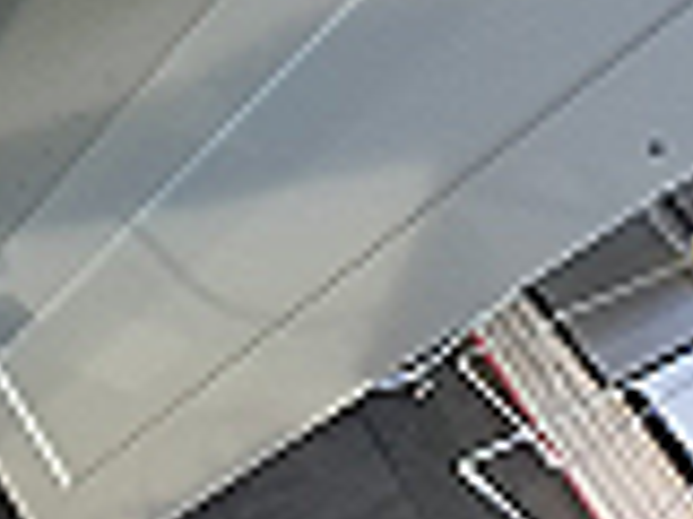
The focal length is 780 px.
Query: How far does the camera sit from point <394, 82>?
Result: approx. 0.697 m
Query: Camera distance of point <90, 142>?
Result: approx. 0.853 m
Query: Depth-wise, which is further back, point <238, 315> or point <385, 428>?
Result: point <385, 428>
